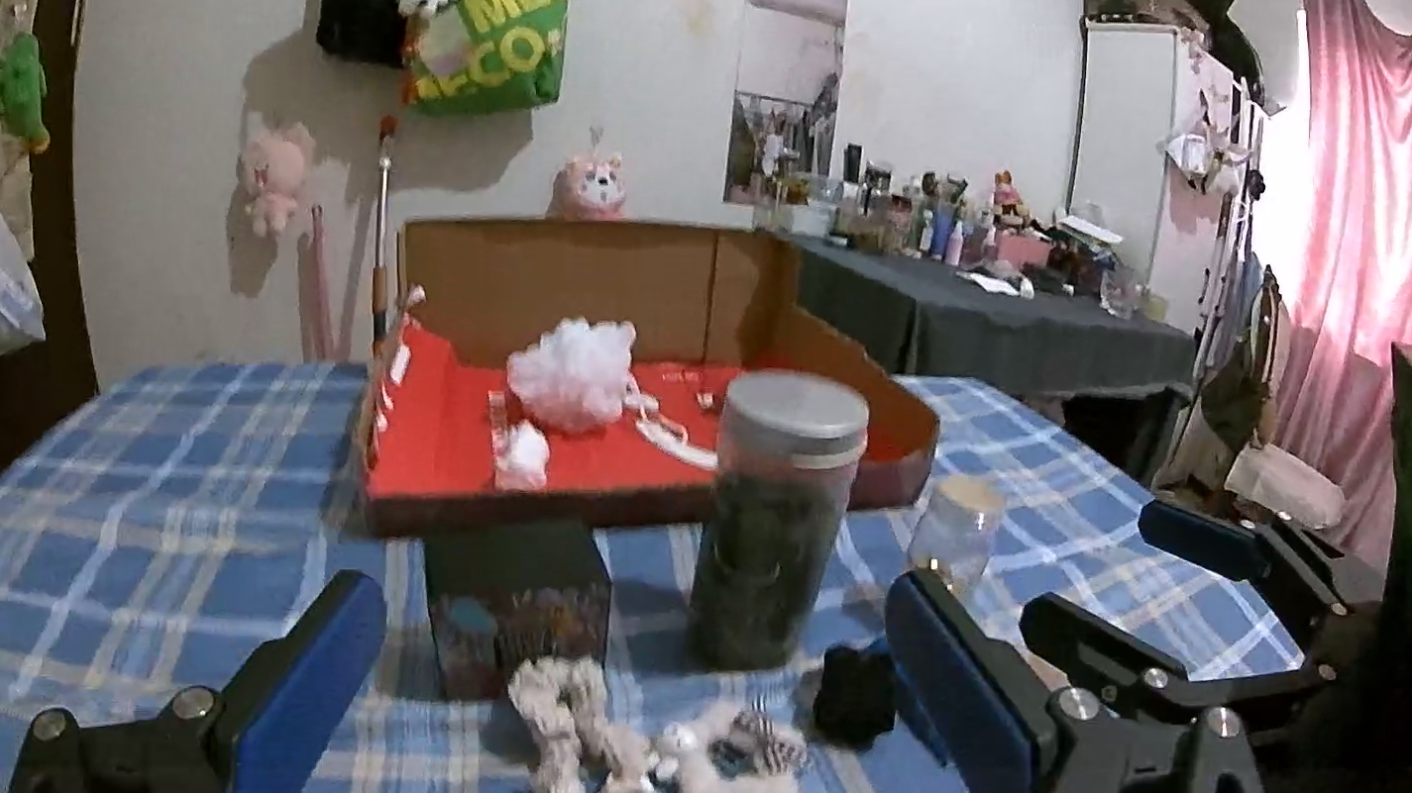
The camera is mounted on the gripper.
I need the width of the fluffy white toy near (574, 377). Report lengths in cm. Approx. 9.0 centimeters
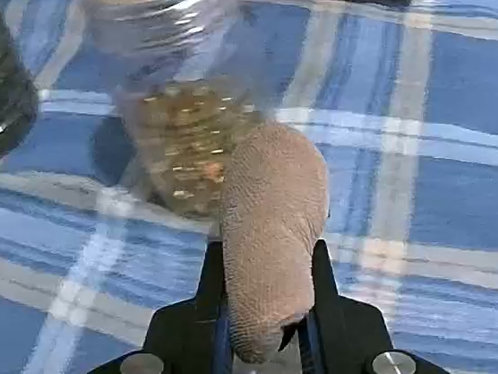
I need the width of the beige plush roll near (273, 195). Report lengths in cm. Approx. 1.7 centimeters
